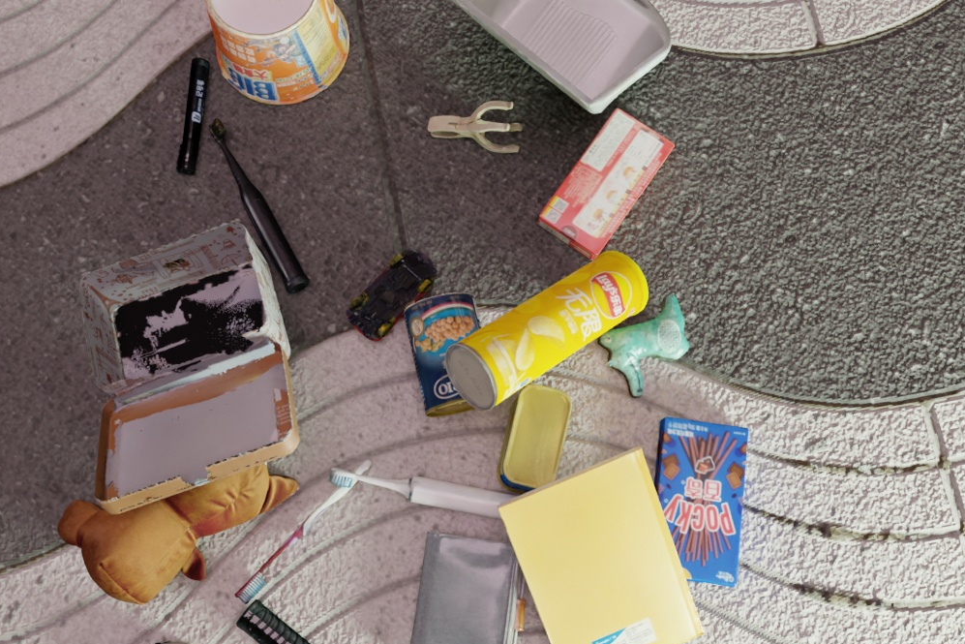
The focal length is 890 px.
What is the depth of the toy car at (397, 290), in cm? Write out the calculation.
Edges: (428, 257), (358, 330)
Physical size across the line of sight ≈ 10.5 cm
Size in the image = sqrt((428 - 358)^2 + (330 - 257)^2) = 101 px
Depth = focal length * physical size / size in the image = 890 * 10.5 / 101 = 92.5 cm
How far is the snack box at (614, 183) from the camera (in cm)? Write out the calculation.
Edges: (645, 125), (562, 242)
Physical size across the line of sight ≈ 15.3 cm
Size in the image = sqrt((645 - 562)^2 + (242 - 125)^2) = 143 px
Depth = focal length * physical size / size in the image = 890 * 15.3 / 143 = 95.2 cm
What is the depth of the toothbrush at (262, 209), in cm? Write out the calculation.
Edges: (210, 124), (300, 290)
Physical size across the line of sight ≈ 20.2 cm
Size in the image = sqrt((300 - 210)^2 + (290 - 124)^2) = 189 px
Depth = focal length * physical size / size in the image = 890 * 20.2 / 189 = 95.1 cm
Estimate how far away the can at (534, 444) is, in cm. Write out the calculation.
Edges: (546, 386), (521, 491)
Physical size across the line of sight ≈ 10.5 cm
Size in the image = sqrt((546 - 521)^2 + (491 - 386)^2) = 108 px
Depth = focal length * physical size / size in the image = 890 * 10.5 / 108 = 86.5 cm
